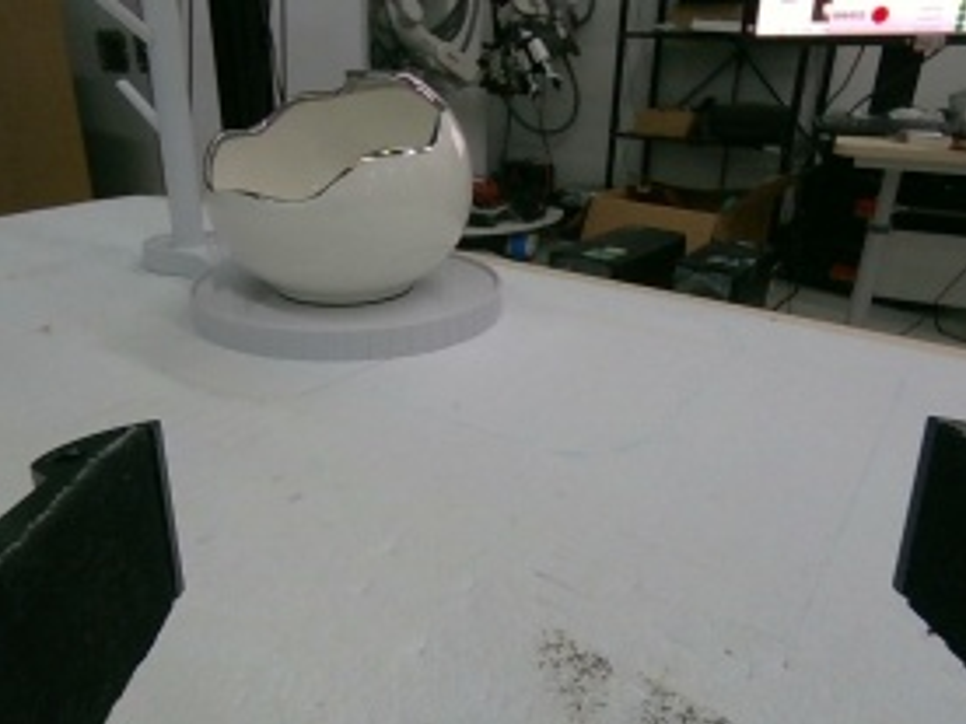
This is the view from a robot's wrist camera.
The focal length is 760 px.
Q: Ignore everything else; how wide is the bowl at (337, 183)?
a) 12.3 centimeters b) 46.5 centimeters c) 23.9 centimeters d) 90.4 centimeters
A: a
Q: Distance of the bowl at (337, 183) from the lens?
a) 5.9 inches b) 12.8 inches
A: b
